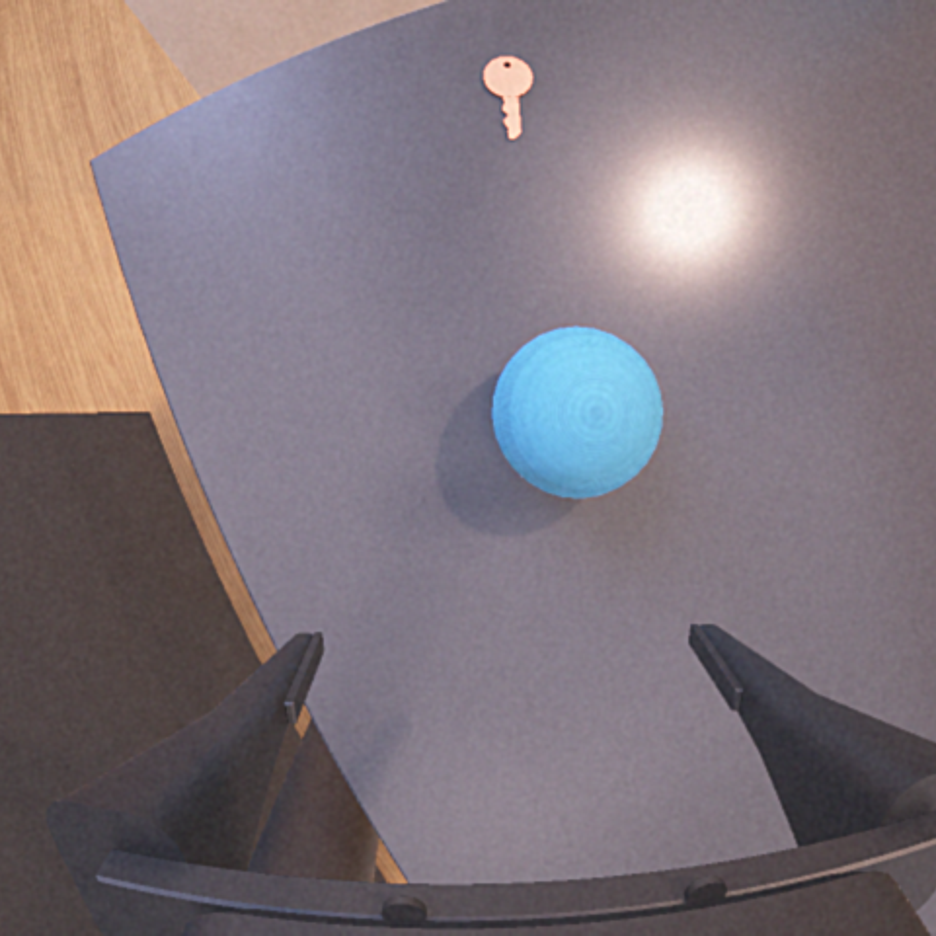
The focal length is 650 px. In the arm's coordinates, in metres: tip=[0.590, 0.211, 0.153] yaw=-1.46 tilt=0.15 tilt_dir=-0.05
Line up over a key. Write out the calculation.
Key: at (509, 88)
Going straight down, the gripper lands at: (478, 530)
Error right in the picture ≈ 0.017 m
Error up in the picture ≈ 0.205 m
Picture right, in the arm's axes = (cos(yaw), sin(yaw)) = (cos(-1.46), sin(-1.46)) = (0.111, -0.994)
Picture up, in the arm's axes = (-sin(yaw), cos(yaw)) = (0.994, 0.111)
Move = error right × picture right + error up × picture up = 0.017 × (0.111, -0.994) + 0.205 × (0.994, 0.111) = (0.206, 0.006) m
New position = tip + move = (0.590, 0.211) + (0.206, 0.006) = (0.796, 0.217) m
Distance to move = √(0.206² + 0.006²) = 0.206 m
Lined up before moving (within 0.02 m)? 0.206 ≥ 0.02, so no
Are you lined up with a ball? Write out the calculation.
Ball: at (578, 412)
Going straight down, the gripper lands at: (478, 530)
Error right in the picture ≈ 0.031 m
Error up in the picture ≈ 0.052 m
Picture right, in the arm's axes = (cos(yaw), sin(yaw)) = (cos(-1.46), sin(-1.46)) = (0.111, -0.994)
Picture up, in the arm's axes = (-sin(yaw), cos(yaw)) = (0.994, 0.111)
Move = error right × picture right + error up × picture up = 0.031 × (0.111, -0.994) + 0.052 × (0.994, 0.111) = (0.055, -0.025) m
New position = tip + move = (0.590, 0.211) + (0.055, -0.025) = (0.645, 0.186) m
Distance to move = √(0.055² + (-0.025)²) = 0.060 m
Lined up (within 0.02 m)? 0.060 ≥ 0.02, so no
